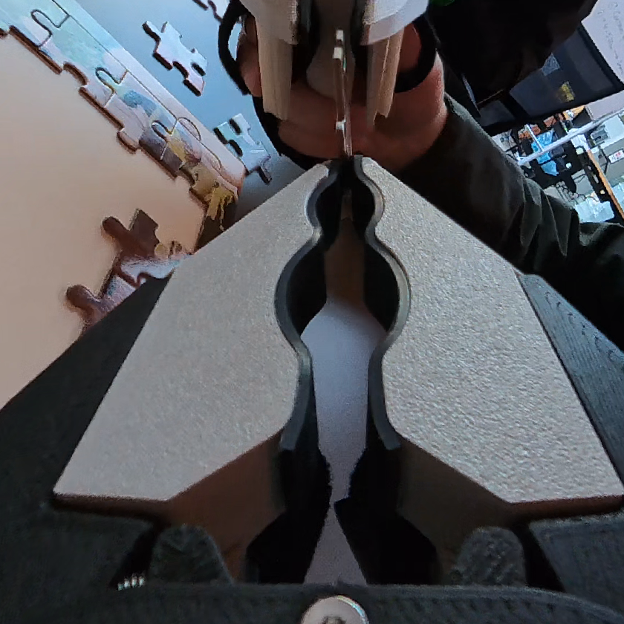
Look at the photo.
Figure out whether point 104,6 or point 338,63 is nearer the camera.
point 338,63
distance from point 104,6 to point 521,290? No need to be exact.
about 27 cm
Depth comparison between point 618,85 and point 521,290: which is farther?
point 618,85
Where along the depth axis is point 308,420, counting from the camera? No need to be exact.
about 8 cm
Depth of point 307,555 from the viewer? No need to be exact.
about 24 cm
